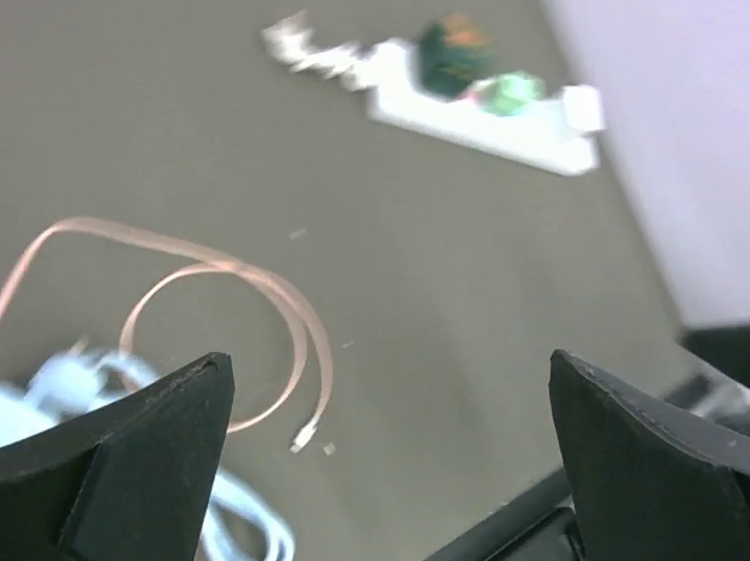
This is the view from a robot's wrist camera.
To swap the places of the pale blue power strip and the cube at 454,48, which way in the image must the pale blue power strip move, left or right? right
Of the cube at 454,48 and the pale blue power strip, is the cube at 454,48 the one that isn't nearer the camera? yes
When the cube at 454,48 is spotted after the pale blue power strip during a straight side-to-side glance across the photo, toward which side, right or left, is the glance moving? right
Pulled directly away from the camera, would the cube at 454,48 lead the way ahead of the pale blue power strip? yes
